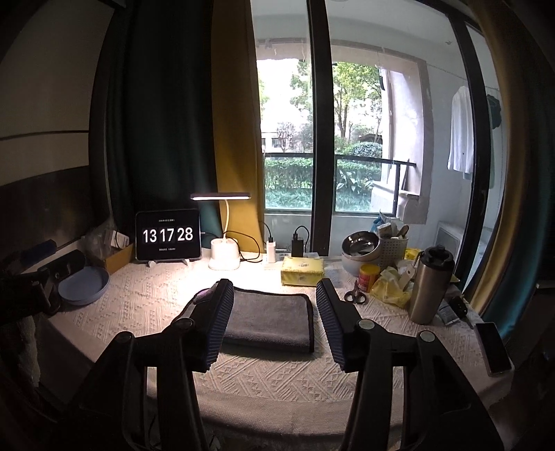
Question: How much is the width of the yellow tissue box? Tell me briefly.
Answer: Close to 11.7cm.

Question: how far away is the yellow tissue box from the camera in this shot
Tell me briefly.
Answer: I'd estimate 56.8cm.

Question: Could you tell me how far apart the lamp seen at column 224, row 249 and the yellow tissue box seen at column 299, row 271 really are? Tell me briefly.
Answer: Estimated: 26.8cm.

